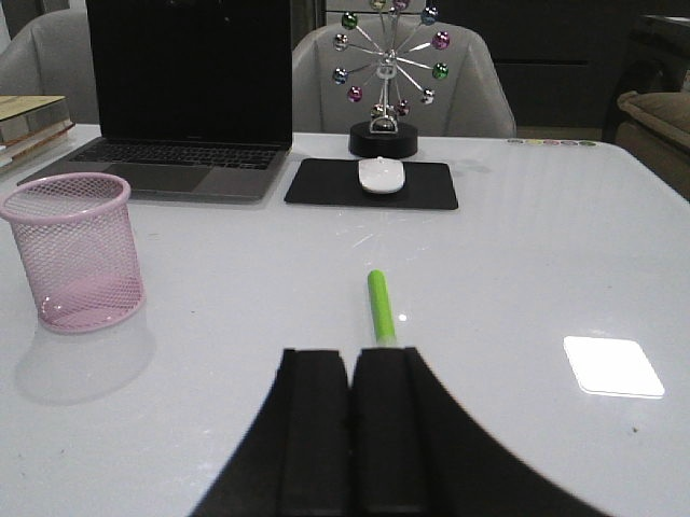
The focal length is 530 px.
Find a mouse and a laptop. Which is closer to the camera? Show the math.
Mouse: pixel (382, 175), depth: about 65.8 cm
Laptop: pixel (195, 72), depth: about 78.6 cm
Depths: 65.8 < 78.6
Answer: mouse
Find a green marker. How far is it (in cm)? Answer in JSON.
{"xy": [384, 327], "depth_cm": 39.7}
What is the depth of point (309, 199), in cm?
63.7
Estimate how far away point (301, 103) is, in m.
1.01
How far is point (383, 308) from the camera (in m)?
0.42
